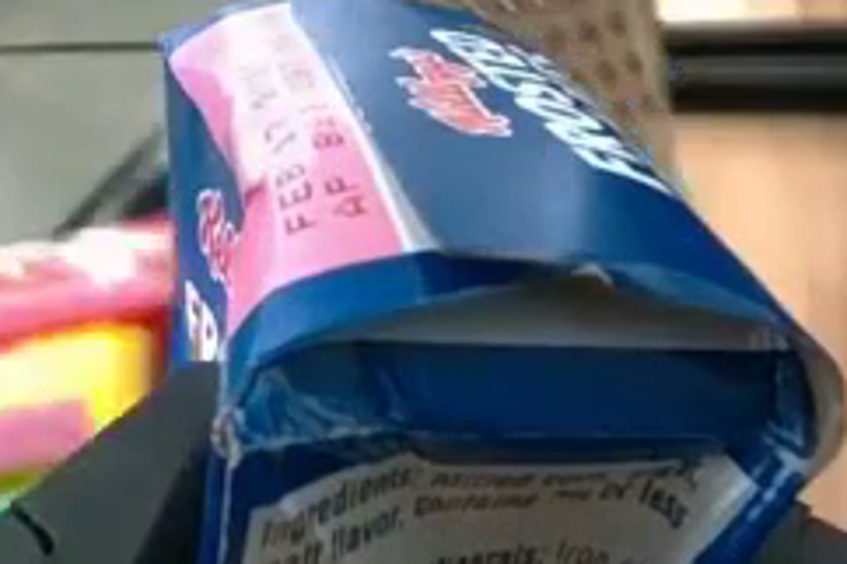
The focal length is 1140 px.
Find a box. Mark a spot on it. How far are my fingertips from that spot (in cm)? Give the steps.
Where the fingertips would meet: pixel (377, 415), depth ≈ 11.0 cm
Box: pixel (523, 436), depth ≈ 6.8 cm
Forward = object depth - fingertip depth = 6.8 - 11.0 = -4.2 cm
Right of the fingertips ≈ 0.5 cm
Down from the fingertips ≈ -0.6 cm
Distance = √(forward² + right² + down²) = √((-4.2)² + 0.5² + (-0.6)²) = 4.3 cm
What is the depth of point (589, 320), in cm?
6.8
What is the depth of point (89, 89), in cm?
323.5
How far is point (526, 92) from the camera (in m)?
0.09
